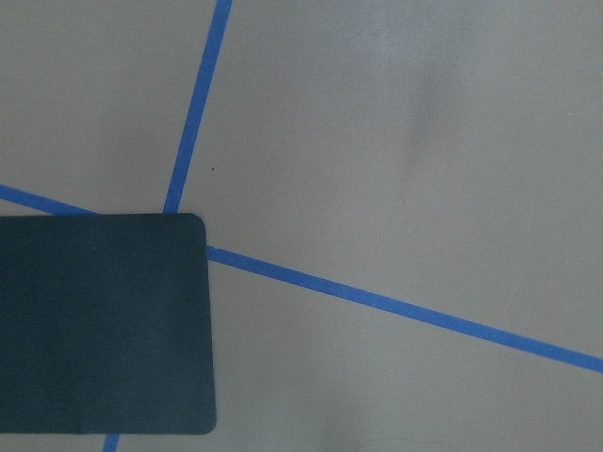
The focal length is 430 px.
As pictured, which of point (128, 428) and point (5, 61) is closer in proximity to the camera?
point (5, 61)

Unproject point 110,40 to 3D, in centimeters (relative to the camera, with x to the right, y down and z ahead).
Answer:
(-12.5, -12.1, 28.5)

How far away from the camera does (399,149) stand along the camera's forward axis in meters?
0.29

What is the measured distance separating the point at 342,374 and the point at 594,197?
21.0cm

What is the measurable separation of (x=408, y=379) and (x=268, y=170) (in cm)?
17.8

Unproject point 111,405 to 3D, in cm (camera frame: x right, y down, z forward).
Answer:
(-14.0, 13.3, 31.9)

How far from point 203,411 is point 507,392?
220mm

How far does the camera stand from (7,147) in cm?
29.6

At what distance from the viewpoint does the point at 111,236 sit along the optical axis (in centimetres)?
30.2

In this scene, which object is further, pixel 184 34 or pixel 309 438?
pixel 309 438

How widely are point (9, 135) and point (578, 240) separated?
394mm

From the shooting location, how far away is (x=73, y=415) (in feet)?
1.05

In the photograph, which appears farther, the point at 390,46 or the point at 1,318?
the point at 1,318

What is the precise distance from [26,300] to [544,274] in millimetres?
364

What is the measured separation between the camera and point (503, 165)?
0.29 m

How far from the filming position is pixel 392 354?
309 millimetres

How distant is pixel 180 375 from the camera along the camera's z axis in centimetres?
31.5

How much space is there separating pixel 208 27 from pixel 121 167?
110 mm

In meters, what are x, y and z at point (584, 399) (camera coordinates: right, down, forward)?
(0.203, 0.126, 0.310)

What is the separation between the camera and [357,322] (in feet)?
1.01

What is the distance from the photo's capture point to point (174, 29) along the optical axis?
283 mm
